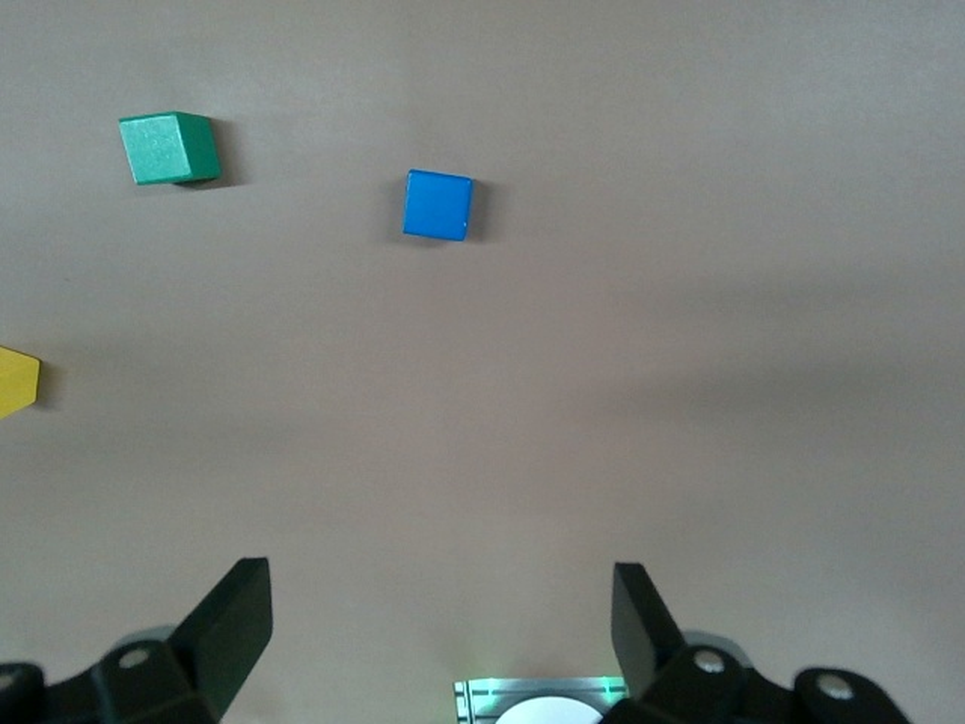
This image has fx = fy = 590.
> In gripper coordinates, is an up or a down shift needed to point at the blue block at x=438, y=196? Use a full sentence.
In gripper coordinates, the vertical direction toward the blue block at x=438, y=196 is up.
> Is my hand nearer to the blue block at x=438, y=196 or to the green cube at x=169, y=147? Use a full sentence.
Of the green cube at x=169, y=147 and the blue block at x=438, y=196, the fingertips are closer to the blue block.
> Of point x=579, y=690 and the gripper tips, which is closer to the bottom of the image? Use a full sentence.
Point x=579, y=690 is nearer the bottom of the image than the gripper tips.
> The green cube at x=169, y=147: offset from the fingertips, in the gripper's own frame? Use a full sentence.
In the tool frame, the offset from the fingertips to the green cube at x=169, y=147 is 23.3 cm to the left, 19.4 cm up and 31.4 cm forward.
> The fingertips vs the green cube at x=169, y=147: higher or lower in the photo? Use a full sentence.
The fingertips are lower in the photo.
